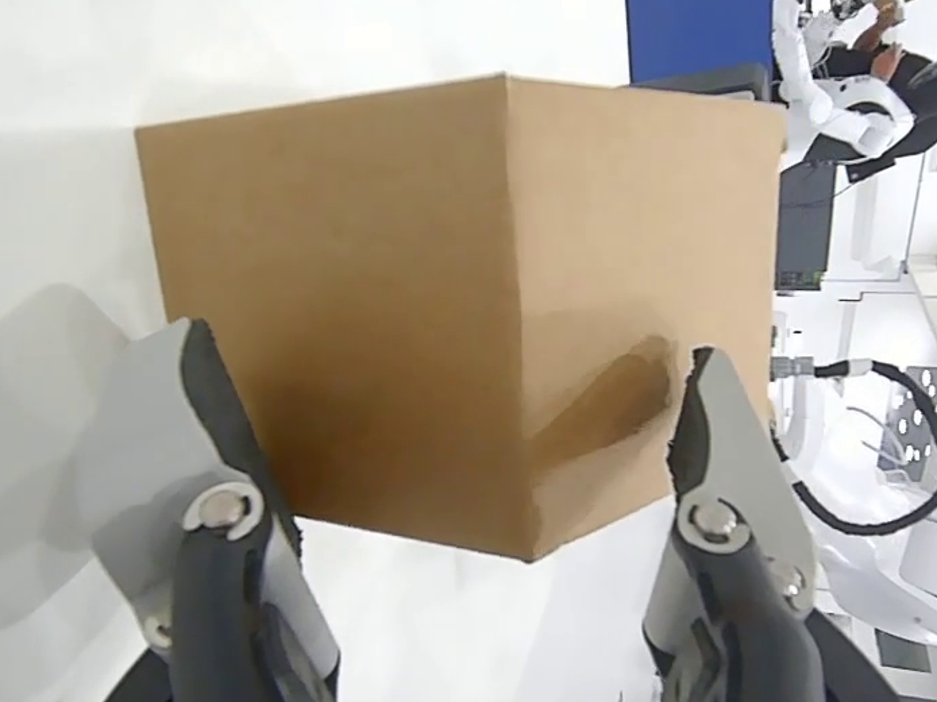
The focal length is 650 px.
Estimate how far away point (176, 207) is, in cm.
12.3
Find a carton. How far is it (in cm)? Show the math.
Location: (438, 292)
Endpoints: (452, 82), (521, 560)
Apparent span = √((521 - 452)² + (560 - 82)²) = 483 px
Real span ≈ 7.9 cm
Depth = focal length · real span / apparent span = 650 · 7.9 / 483 = 10.6 cm
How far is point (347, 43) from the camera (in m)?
0.188
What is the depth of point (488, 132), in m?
0.093
